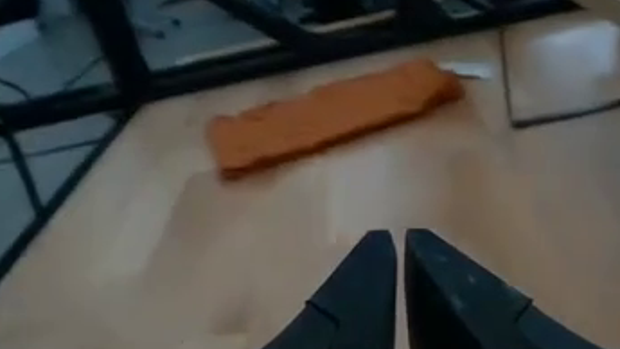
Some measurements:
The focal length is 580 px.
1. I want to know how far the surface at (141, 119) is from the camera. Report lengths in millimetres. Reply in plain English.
The range from the camera to the surface at (141, 119) is 703 mm.
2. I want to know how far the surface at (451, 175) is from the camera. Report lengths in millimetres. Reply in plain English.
The range from the camera to the surface at (451, 175) is 416 mm.
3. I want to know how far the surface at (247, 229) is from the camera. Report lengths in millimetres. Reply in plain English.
The range from the camera to the surface at (247, 229) is 423 mm.
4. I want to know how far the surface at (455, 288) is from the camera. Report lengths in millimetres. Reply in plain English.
The range from the camera to the surface at (455, 288) is 78 mm.
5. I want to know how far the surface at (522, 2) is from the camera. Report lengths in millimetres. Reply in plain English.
The range from the camera to the surface at (522, 2) is 674 mm.
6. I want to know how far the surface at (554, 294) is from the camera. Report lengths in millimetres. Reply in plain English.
The range from the camera to the surface at (554, 294) is 293 mm.
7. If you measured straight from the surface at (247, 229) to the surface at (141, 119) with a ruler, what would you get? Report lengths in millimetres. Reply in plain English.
The 3D distance between the surface at (247, 229) and the surface at (141, 119) comes to 336 mm.
